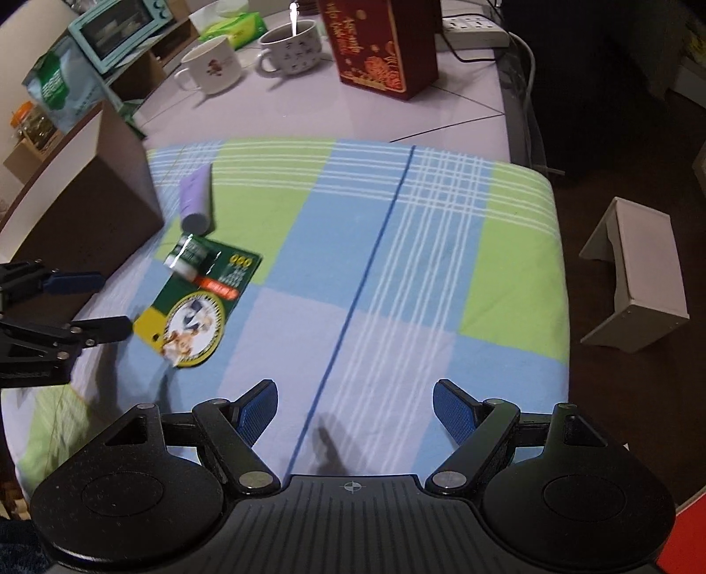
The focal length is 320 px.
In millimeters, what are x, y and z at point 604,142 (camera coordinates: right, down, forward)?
(1209, -781, 1085)

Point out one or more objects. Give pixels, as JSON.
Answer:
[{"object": "small white stool", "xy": [636, 274]}]

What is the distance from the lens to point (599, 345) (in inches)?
32.29

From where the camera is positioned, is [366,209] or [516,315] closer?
[516,315]

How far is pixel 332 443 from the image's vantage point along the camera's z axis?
19.5cm

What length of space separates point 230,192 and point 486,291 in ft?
0.833

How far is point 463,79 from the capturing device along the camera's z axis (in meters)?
0.315

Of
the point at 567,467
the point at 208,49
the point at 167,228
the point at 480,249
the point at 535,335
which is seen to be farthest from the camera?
the point at 208,49

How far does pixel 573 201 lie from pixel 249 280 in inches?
49.68

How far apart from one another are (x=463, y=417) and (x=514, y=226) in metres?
0.176

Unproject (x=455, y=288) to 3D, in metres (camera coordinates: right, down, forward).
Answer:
(0.070, -0.011, 0.217)

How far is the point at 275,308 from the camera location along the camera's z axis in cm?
24.0

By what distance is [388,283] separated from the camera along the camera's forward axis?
229mm

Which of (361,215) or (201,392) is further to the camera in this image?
(361,215)

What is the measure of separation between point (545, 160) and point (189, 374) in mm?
367

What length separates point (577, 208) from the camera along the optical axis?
1001 millimetres

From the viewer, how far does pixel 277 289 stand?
0.806 ft

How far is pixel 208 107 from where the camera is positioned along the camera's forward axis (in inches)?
16.24
